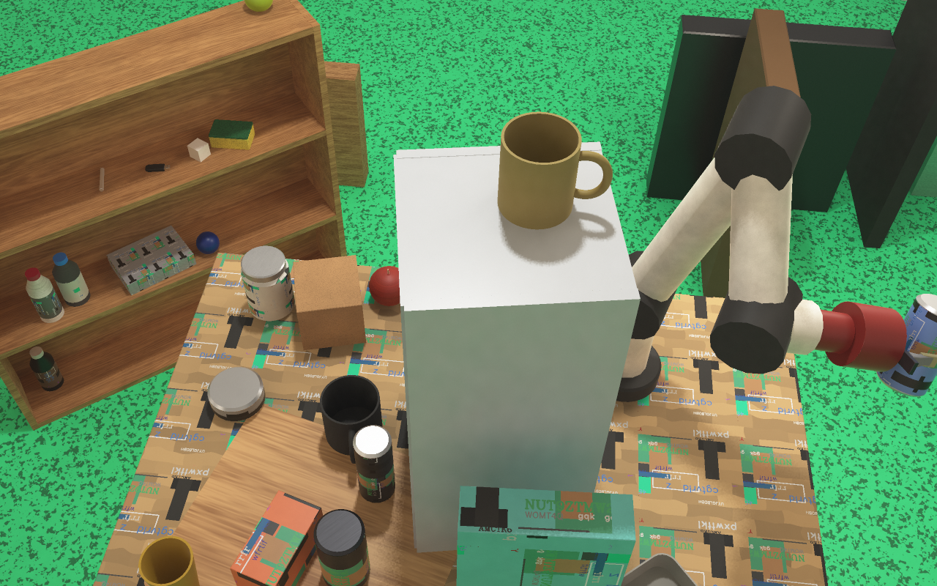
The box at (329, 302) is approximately 0.1 m in width.
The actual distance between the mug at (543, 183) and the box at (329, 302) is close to 0.6 m.
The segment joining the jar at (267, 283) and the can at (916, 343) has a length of 1.0 m.
